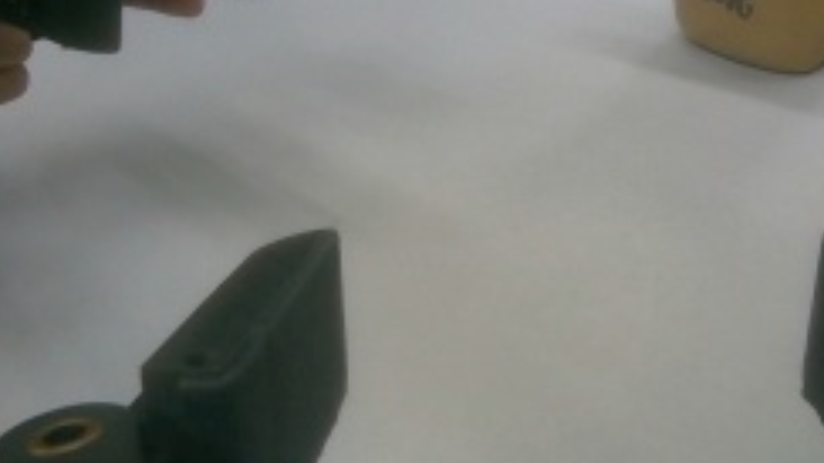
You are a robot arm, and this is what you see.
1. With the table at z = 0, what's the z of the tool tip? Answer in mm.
85 mm.
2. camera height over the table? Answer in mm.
164 mm.
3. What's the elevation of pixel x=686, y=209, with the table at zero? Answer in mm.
0 mm.
